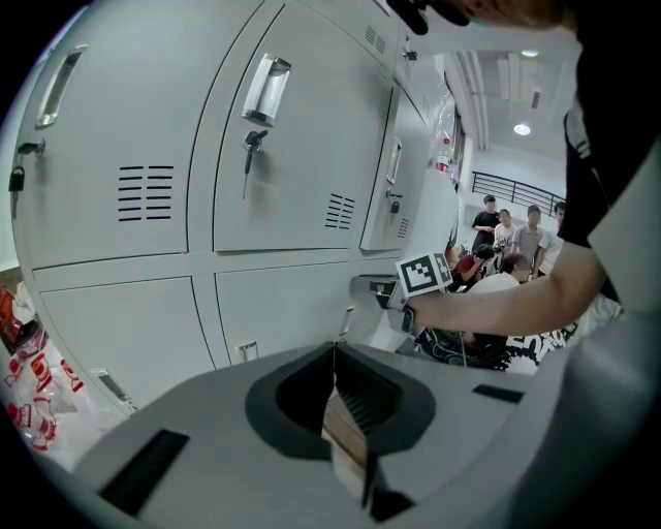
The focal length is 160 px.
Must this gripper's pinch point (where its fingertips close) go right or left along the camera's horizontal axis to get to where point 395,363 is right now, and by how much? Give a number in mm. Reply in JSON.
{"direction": "right", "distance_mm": 25}

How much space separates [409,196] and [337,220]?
0.991ft

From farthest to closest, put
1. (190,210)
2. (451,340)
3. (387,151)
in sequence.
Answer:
(451,340)
(387,151)
(190,210)

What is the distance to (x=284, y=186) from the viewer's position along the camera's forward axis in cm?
19.7

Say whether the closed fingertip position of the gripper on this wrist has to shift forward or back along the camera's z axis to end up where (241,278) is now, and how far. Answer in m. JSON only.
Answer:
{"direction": "forward", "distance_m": 0.094}

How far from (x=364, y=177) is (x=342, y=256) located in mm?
172

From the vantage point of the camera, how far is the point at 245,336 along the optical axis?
0.239 meters

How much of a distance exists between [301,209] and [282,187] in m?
0.043

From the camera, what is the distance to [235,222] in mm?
174

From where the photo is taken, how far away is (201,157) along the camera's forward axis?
4.78 inches

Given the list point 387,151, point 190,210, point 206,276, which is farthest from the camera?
point 387,151

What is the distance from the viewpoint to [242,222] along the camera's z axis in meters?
0.179

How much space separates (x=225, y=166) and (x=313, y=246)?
176 mm

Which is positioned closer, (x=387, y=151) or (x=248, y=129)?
(x=248, y=129)

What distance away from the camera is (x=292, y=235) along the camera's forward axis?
0.234 meters

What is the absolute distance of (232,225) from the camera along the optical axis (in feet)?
0.567

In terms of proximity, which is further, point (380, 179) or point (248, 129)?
point (380, 179)

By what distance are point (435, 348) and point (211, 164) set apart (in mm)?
1310

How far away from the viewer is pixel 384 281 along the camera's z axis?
298 mm

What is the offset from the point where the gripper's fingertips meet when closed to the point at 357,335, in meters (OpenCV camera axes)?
(0.094, 0.224, 0.456)

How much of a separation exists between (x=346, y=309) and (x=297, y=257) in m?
0.241

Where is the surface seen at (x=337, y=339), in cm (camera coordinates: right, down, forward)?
(1.8, 24.1, 46.6)

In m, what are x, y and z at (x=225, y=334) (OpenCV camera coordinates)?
(-0.172, 0.115, 0.212)

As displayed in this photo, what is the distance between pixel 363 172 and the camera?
0.929 ft

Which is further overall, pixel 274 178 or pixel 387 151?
pixel 387 151

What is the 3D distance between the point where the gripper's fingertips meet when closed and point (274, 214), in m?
0.175

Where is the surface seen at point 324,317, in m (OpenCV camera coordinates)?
(-0.016, 0.134, 0.373)
